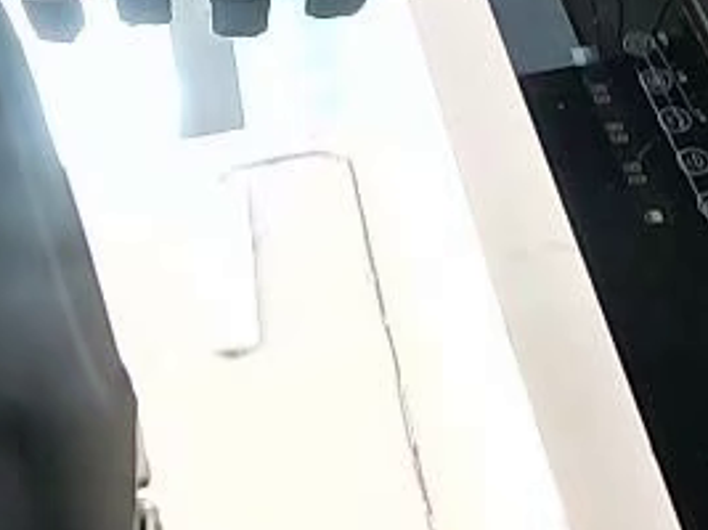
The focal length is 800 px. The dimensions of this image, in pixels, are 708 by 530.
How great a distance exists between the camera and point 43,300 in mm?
59

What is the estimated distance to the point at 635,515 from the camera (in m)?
0.32

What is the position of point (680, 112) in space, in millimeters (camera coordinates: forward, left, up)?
(432, -159, 78)

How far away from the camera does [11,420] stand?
59mm

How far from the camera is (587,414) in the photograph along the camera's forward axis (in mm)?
338

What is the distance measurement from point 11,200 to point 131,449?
3.4 cm

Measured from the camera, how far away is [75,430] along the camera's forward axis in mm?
65

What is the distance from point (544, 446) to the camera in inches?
13.11

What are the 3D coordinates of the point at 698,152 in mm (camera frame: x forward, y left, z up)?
(422, -163, 56)

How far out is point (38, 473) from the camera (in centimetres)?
6.3

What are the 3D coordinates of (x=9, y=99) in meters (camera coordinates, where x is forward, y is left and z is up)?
(0.054, 0.025, 0.012)

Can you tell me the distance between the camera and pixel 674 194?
0.41 metres

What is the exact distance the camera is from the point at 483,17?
0.41 metres
